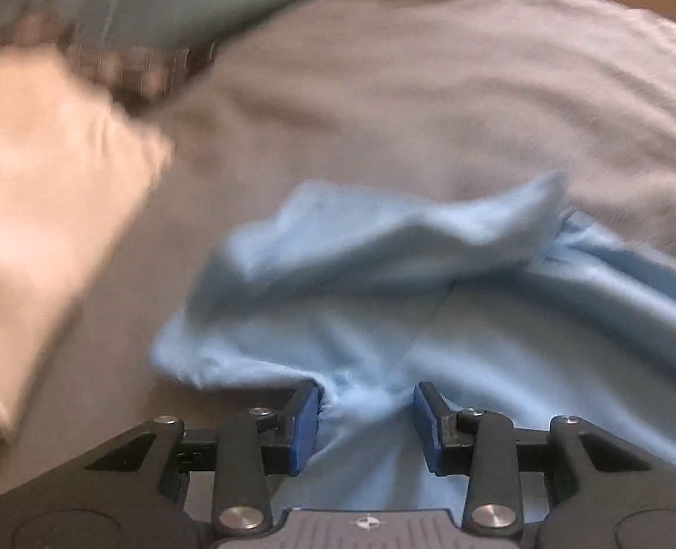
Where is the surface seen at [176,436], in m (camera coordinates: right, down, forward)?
(-0.034, 0.033, 0.081)

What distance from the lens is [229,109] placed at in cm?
39.7

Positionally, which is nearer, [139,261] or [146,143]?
[139,261]

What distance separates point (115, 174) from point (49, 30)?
9.19 inches

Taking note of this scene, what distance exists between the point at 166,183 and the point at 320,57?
0.226 metres

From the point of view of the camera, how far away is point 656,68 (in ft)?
0.985

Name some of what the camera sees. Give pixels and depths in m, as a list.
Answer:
- sleeve [384, 240]: 0.190 m
- plaid garment [135, 61]: 0.452 m
- blue pillow [186, 3]: 0.508 m
- folded white cloth [14, 217]: 0.249 m
- T-shirt [546, 344]: 0.161 m

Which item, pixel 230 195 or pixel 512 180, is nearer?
pixel 512 180

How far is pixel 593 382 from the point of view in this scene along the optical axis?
0.146m

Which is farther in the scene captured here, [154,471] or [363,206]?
[363,206]

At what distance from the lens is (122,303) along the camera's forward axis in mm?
256

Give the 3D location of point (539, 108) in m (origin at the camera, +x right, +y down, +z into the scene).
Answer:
(0.147, -0.126, 0.279)

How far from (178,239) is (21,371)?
0.463ft

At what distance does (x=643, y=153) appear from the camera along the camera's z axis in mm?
225

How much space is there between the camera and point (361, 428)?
0.463 ft

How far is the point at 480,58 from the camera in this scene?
35.6cm

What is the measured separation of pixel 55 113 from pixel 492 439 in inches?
16.64

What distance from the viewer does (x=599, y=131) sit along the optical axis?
0.249m
